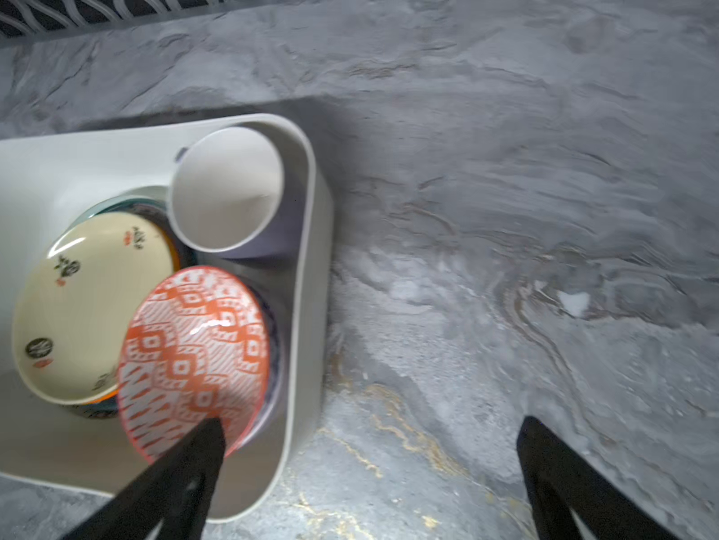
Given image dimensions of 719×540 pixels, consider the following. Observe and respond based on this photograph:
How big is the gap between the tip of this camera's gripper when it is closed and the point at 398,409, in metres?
0.16

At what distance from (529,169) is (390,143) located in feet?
0.41

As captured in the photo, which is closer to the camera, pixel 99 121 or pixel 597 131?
pixel 597 131

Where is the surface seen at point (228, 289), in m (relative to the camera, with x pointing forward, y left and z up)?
(0.210, 0.089, -0.012)

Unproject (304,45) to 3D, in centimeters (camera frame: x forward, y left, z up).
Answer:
(32.8, 6.0, 23.1)

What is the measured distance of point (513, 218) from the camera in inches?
9.72

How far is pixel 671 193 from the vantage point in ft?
0.73

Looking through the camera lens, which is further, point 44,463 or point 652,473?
point 44,463

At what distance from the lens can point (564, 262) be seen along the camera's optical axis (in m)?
0.23

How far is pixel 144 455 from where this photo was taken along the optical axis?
0.20 metres

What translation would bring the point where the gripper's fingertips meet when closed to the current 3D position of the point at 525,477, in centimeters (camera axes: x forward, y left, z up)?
(-0.5, -4.8, -1.1)

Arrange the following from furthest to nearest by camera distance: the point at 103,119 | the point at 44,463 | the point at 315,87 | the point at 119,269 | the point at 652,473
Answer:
the point at 103,119, the point at 315,87, the point at 119,269, the point at 44,463, the point at 652,473

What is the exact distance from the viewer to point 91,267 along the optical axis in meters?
0.29

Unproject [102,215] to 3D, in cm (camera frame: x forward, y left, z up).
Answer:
(28.6, 23.7, 4.8)

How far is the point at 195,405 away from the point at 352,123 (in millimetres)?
261

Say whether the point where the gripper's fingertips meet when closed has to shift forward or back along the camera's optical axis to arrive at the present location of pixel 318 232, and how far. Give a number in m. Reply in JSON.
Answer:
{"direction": "forward", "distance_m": 0.131}

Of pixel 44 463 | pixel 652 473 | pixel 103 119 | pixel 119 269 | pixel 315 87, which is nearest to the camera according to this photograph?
pixel 652 473

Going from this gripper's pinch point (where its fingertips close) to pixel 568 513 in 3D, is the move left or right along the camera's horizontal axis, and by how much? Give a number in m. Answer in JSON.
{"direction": "right", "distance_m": 0.052}

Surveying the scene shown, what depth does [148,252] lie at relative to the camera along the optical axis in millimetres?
279

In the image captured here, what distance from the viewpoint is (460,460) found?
227 mm

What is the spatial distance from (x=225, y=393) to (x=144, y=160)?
0.24m

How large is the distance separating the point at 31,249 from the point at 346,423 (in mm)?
415

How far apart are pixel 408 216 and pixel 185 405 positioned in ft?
0.72

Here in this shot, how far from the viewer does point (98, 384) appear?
0.25m

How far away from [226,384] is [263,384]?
0.03 meters

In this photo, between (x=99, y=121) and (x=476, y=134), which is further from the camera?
(x=99, y=121)

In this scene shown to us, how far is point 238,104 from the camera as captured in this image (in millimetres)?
334
